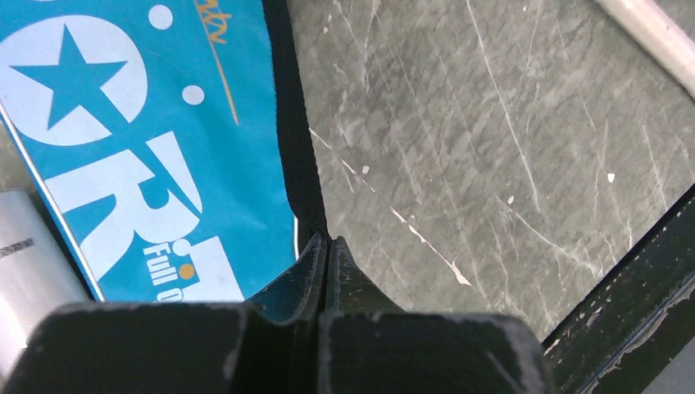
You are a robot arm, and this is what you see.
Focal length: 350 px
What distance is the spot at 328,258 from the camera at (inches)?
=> The camera is 4.4 in from the spot at 328,258.
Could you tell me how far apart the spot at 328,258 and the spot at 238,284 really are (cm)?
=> 20.4 cm
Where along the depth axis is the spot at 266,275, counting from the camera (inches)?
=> Close to 11.7 in.
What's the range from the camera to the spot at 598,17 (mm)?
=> Its depth is about 322 mm.
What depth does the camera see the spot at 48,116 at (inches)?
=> Depth: 10.4 in.
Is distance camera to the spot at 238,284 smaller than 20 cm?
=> no
